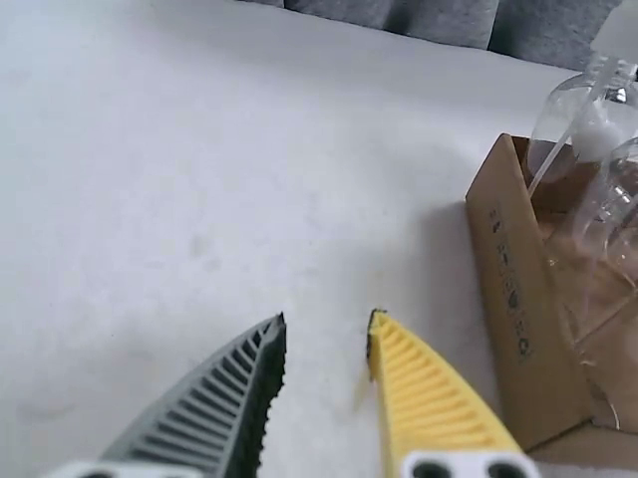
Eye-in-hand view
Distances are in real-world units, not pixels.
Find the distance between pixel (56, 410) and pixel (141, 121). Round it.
0.20 metres.
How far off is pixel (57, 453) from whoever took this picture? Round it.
0.19 metres.
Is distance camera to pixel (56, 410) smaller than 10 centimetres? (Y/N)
N.
